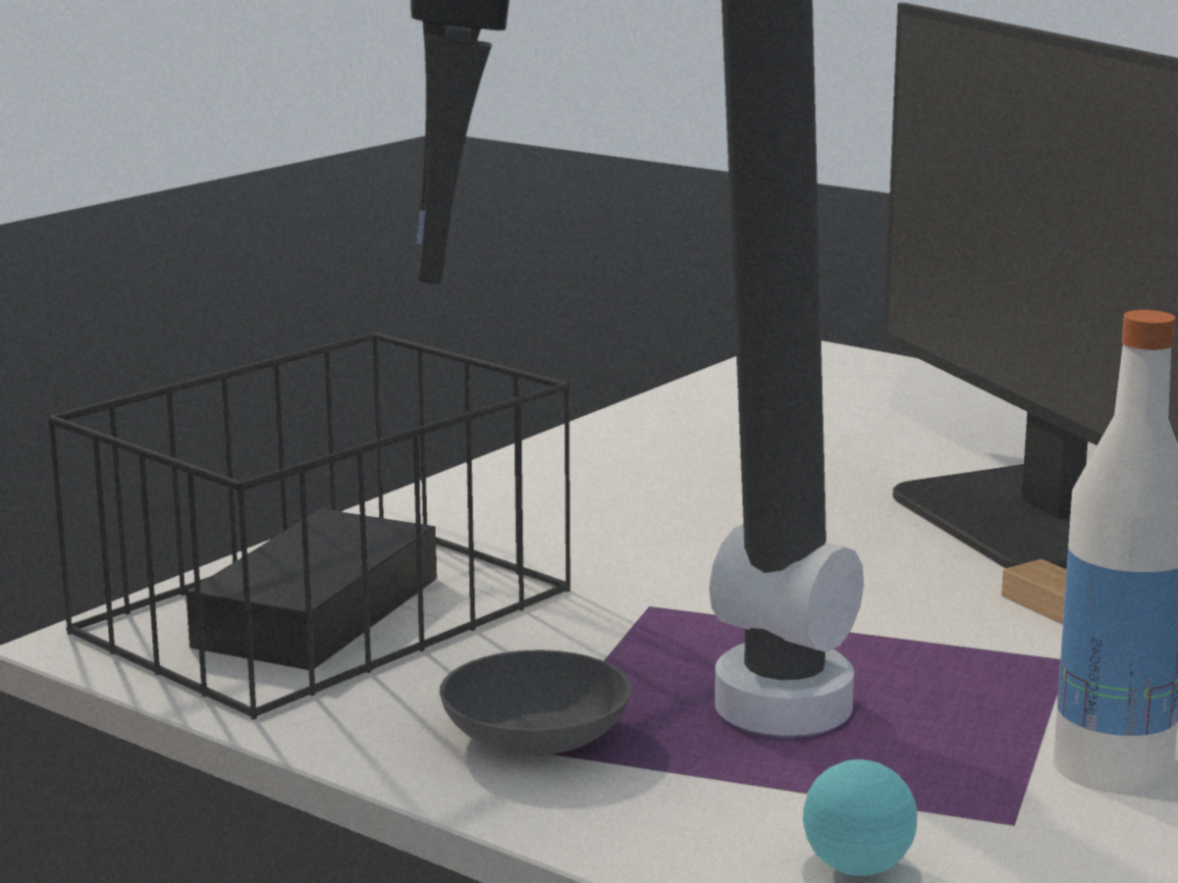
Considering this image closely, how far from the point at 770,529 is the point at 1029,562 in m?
0.354

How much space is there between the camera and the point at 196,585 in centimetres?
145.4

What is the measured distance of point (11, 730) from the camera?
298.7cm

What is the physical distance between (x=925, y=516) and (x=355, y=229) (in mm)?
4463

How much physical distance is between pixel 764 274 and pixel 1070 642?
302 mm

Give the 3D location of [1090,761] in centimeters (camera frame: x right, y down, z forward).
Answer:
(31.7, 20.3, 134.1)

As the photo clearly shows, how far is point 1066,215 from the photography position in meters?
1.706

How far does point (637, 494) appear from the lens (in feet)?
6.167

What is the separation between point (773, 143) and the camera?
128.3cm

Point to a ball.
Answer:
[860,817]

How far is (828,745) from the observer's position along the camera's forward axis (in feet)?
4.610

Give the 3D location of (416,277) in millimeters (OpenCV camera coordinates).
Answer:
(-451, -431, 5556)

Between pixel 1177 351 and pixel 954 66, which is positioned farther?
pixel 954 66

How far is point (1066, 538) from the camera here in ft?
5.726

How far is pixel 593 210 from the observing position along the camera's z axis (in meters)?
6.356

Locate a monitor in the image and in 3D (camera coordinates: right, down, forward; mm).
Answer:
(1027, 248), at (364, -160, 1764)

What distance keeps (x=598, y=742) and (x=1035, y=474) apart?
575 millimetres

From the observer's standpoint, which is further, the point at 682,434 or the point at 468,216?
the point at 468,216

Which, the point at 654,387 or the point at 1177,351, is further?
the point at 654,387
